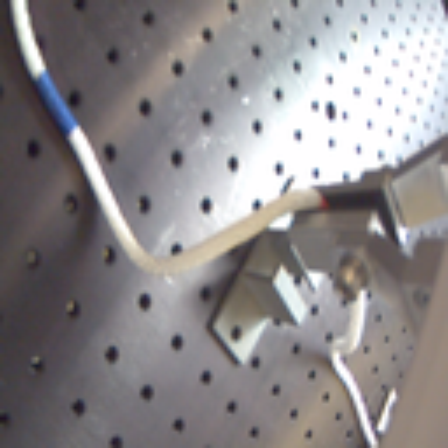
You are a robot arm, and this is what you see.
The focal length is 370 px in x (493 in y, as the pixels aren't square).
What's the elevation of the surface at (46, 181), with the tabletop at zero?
About 0.0 cm

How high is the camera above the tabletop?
About 15.8 cm

